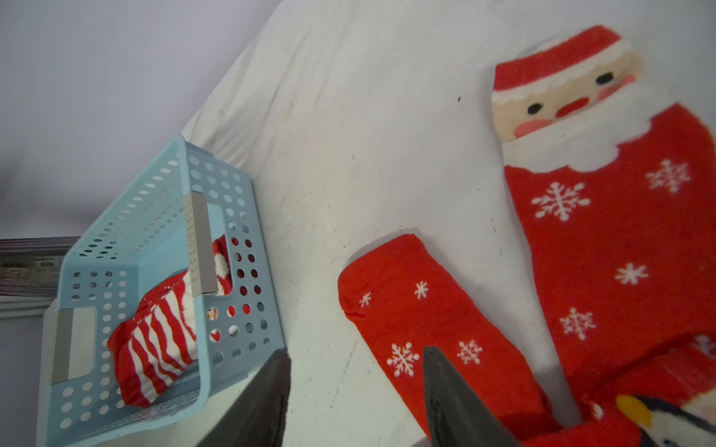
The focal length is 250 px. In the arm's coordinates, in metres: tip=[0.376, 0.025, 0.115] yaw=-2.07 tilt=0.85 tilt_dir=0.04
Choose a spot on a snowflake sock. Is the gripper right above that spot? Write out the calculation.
Snowflake sock: pixel (406, 304)
Where the gripper would land: (422, 327)
Gap right in the picture ~ -0.011 m
Gap up in the picture ~ 0.013 m
Picture right, in the arm's axes = (cos(yaw), sin(yaw)) = (cos(-2.07), sin(-2.07)) = (-0.479, -0.878)
Picture up, in the arm's axes = (-sin(yaw), cos(yaw)) = (0.878, -0.479)
Move = gap right * picture right + gap up * picture up = -0.011 * (-0.479, -0.878) + 0.013 * (0.878, -0.479) = (0.017, 0.003) m
Goal = tip + move = (0.376, 0.025) + (0.017, 0.003) = (0.393, 0.028) m
Distance to move = sqrt(0.017**2 + 0.003**2) = 0.017 m
Lined up (within 0.02 m)? 0.017 < 0.02, so yes
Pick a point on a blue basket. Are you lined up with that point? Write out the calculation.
Blue basket: pixel (150, 236)
Where the gripper would land: (422, 327)
Gap right in the picture ~ -0.368 m
Gap up in the picture ~ 0.086 m
Picture right, in the arm's axes = (cos(yaw), sin(yaw)) = (cos(-2.07), sin(-2.07)) = (-0.479, -0.878)
Picture up, in the arm's axes = (-sin(yaw), cos(yaw)) = (0.878, -0.479)
Move = gap right * picture right + gap up * picture up = -0.368 * (-0.479, -0.878) + 0.086 * (0.878, -0.479) = (0.252, 0.282) m
Goal = tip + move = (0.376, 0.025) + (0.252, 0.282) = (0.628, 0.307) m
Distance to move = sqrt(0.252**2 + 0.282**2) = 0.378 m
Lined up (within 0.02 m)? 0.378 >= 0.02, so no
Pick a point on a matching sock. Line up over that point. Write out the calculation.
Matching sock: pixel (153, 342)
Where the gripper would land: (422, 327)
Gap right in the picture ~ -0.300 m
Gap up in the picture ~ -0.033 m
Picture right, in the arm's axes = (cos(yaw), sin(yaw)) = (cos(-2.07), sin(-2.07)) = (-0.479, -0.878)
Picture up, in the arm's axes = (-sin(yaw), cos(yaw)) = (0.878, -0.479)
Move = gap right * picture right + gap up * picture up = -0.300 * (-0.479, -0.878) + (-0.033) * (0.878, -0.479) = (0.115, 0.279) m
Goal = tip + move = (0.376, 0.025) + (0.115, 0.279) = (0.491, 0.304) m
Distance to move = sqrt(0.115**2 + 0.279**2) = 0.302 m
Lined up before the move (within 0.02 m)? 0.302 >= 0.02, so no
